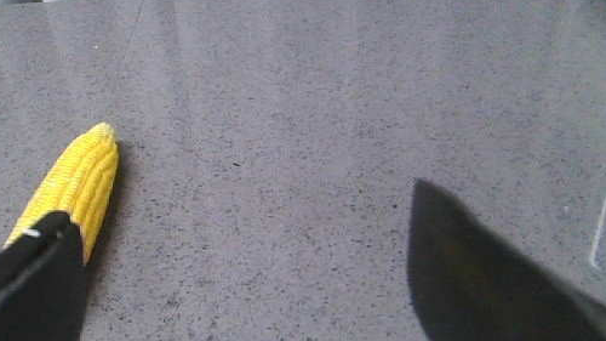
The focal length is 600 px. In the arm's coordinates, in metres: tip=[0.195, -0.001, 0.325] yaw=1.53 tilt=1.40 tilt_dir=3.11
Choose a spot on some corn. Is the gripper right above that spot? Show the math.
Corn: pixel (78, 178)
Spot straight below the gripper: below the image
Gap right in the image ≈ -0.132 m
Gap up in the image ≈ 0.236 m
Image right, in the arm's axes = (cos(yaw), sin(yaw)) = (cos(1.53), sin(1.53)) = (0.041, 0.999)
Image up, in the arm's axes = (-sin(yaw), cos(yaw)) = (-0.999, 0.041)
Move = gap right · image right + gap up · image up = -0.132 · (0.041, 0.999) + 0.236 · (-0.999, 0.041) = (-0.241, -0.122) m
Goal = tip + move = (0.195, -0.001) + (-0.241, -0.122) = (-0.046, -0.123) m
Distance to move = √((-0.241)² + (-0.122)²) = 0.270 m
Lined up (within 0.02 m)? 0.270 ≥ 0.02, so no
